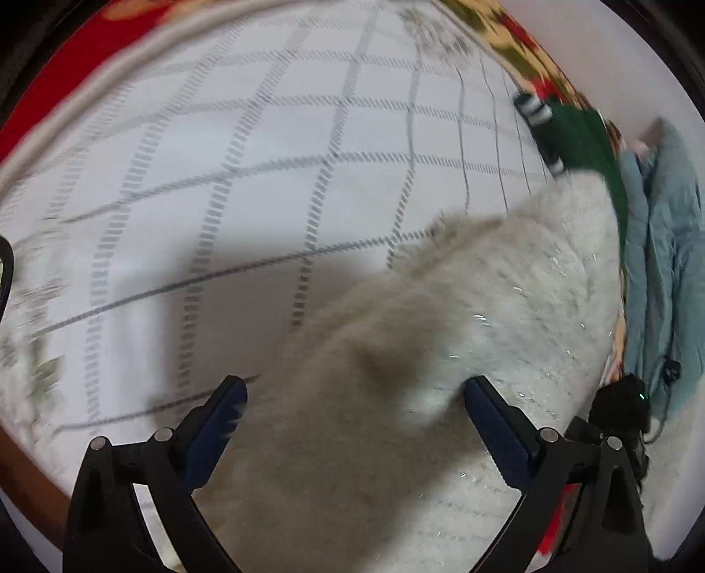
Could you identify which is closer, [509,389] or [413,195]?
[509,389]

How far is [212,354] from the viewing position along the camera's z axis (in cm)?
10.2

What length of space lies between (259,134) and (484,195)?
159 mm

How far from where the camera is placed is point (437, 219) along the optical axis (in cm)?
15.0

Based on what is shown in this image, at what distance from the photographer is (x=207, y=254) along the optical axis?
0.334ft

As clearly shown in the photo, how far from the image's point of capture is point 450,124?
0.17m

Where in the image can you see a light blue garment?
[661,247]

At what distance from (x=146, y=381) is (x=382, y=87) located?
0.731 ft

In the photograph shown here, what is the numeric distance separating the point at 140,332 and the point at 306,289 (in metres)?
0.08

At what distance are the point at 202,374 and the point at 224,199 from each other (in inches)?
3.04

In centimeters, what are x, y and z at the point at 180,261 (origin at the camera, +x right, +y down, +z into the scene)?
(-7.1, -1.6, 9.7)

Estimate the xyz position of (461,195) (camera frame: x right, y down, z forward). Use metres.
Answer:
(0.076, -0.071, 0.162)

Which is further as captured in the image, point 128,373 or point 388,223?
point 388,223

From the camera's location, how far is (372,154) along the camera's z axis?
0.448ft

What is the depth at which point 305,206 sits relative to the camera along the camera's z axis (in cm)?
12.0

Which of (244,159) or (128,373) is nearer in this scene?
(128,373)

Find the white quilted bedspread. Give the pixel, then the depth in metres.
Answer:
(265, 154), 0.113 metres

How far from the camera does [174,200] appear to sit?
9.5 cm

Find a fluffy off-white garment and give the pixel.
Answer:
(507, 309)

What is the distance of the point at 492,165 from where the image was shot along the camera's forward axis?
0.18m
